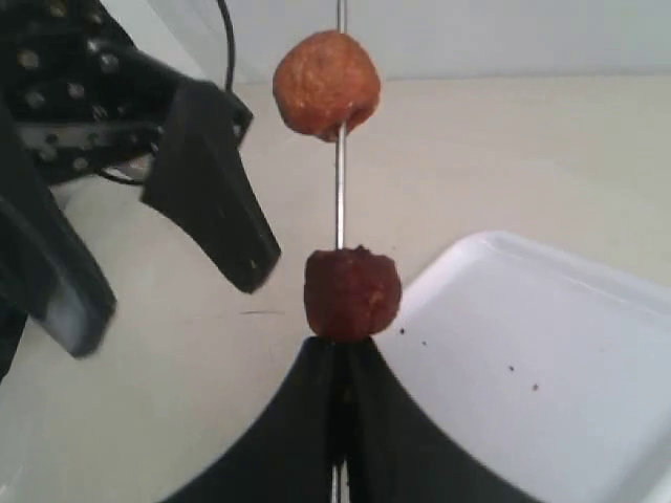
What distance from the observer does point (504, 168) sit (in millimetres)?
426

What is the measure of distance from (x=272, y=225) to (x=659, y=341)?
1.463 ft

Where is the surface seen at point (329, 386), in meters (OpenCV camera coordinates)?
(-0.001, 0.028, 0.094)

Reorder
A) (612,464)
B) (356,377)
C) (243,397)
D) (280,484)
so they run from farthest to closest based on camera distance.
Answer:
(243,397) → (612,464) → (356,377) → (280,484)

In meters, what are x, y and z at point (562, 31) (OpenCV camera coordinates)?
(0.193, -0.169, 0.442)

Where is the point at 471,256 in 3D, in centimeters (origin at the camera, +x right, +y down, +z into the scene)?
(9.6, 1.8, 36.1)

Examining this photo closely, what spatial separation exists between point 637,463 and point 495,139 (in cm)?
31.5

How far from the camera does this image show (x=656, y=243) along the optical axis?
0.286 meters

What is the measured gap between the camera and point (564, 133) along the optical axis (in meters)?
0.414

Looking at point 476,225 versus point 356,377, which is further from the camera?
point 476,225

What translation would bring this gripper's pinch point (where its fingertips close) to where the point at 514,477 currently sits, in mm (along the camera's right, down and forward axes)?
(79, 77, 114)

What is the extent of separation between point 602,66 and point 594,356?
0.287 m

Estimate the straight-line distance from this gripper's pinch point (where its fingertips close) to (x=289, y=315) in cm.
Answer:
33.0

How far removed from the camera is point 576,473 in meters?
0.220

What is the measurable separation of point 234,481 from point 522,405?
0.741 ft

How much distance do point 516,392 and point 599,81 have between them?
0.999 ft

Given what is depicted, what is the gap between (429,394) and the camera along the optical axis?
29.5 cm

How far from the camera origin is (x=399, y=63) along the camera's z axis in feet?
2.315

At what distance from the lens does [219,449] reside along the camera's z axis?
0.367 meters

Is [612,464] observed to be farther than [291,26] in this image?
No

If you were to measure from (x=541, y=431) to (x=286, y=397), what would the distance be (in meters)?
0.197

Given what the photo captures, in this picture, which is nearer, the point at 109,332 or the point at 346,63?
the point at 346,63

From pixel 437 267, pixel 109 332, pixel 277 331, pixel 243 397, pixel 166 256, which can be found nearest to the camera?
pixel 437 267

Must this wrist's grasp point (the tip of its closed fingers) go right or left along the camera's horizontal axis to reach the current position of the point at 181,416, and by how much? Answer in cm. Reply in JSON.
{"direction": "left", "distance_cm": 12.6}

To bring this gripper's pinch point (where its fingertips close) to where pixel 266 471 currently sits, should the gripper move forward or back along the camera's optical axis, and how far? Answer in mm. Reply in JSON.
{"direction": "back", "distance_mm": 53}

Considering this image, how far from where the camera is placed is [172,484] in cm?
36.7

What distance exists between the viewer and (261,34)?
1016 mm
